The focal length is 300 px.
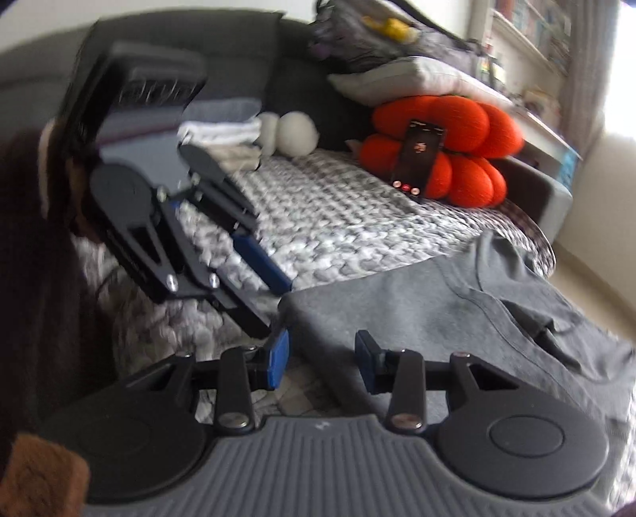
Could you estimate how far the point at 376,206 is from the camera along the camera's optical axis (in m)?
0.470

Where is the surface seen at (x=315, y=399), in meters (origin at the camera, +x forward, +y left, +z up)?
(0.157, 0.002, -0.078)

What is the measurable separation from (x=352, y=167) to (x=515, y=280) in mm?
385

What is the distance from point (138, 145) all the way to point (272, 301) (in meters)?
0.146

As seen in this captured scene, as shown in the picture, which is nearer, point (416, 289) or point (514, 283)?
point (416, 289)

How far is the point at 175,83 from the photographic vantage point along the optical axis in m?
0.140

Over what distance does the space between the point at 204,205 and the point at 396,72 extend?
53.2 cm

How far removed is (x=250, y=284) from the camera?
0.753 feet

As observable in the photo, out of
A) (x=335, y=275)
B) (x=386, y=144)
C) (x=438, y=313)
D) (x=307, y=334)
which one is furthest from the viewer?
(x=386, y=144)

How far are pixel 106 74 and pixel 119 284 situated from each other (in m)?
0.202

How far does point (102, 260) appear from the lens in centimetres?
26.0

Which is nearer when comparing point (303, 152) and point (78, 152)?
point (78, 152)

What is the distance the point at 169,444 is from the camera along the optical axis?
42 millimetres

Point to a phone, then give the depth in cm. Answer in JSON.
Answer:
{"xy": [417, 159], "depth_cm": 51.4}

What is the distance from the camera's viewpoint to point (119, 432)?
4.2 cm

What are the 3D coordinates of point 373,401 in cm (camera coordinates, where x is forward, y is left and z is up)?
(12.9, -2.5, -6.6)

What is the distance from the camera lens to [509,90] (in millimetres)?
1341

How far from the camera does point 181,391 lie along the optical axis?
6.7 centimetres

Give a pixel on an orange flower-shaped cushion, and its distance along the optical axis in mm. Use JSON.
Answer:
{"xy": [441, 154], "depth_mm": 540}
